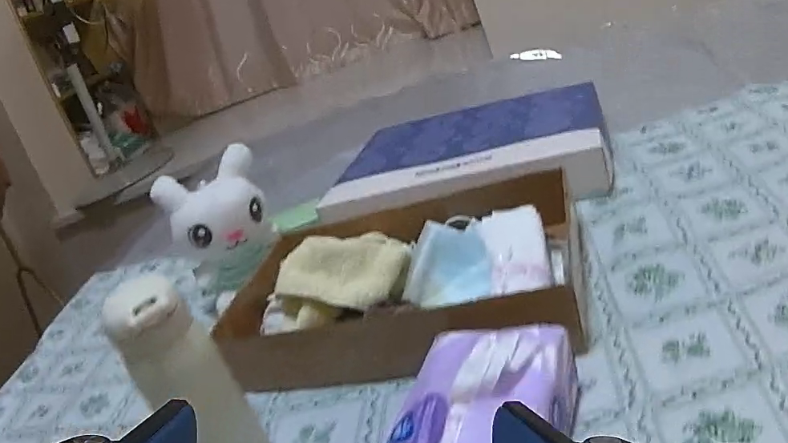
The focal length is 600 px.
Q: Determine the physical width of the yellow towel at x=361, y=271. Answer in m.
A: I'd estimate 0.066 metres.
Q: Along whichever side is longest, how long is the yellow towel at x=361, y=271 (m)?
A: 0.112 metres.
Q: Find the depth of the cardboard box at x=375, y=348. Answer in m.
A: I'd say 0.484 metres.
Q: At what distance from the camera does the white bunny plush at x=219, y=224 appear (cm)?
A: That's 67.5 centimetres.
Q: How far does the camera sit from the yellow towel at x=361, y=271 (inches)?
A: Its depth is about 22.1 inches.
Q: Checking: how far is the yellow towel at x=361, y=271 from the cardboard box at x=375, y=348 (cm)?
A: 9.9 centimetres or so.
